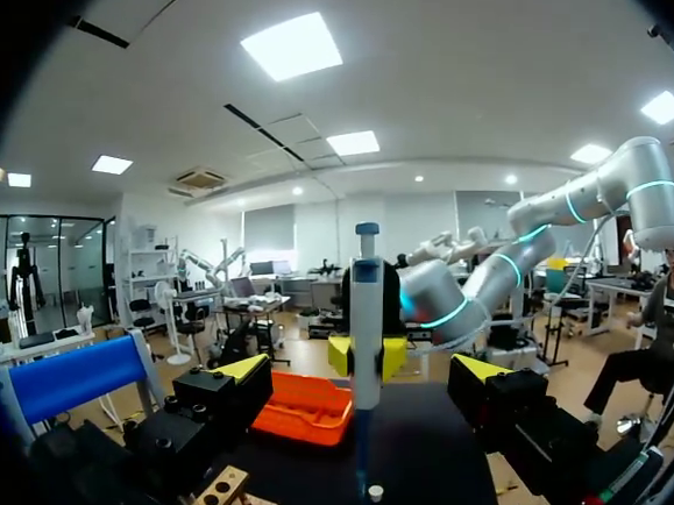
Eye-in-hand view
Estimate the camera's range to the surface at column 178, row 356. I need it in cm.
245.0
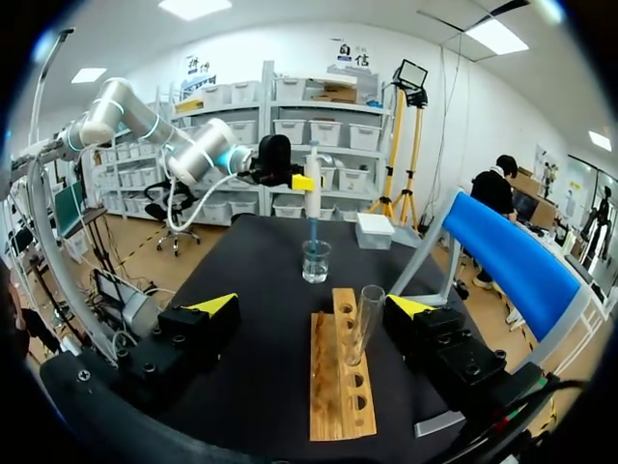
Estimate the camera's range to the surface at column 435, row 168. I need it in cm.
217.0
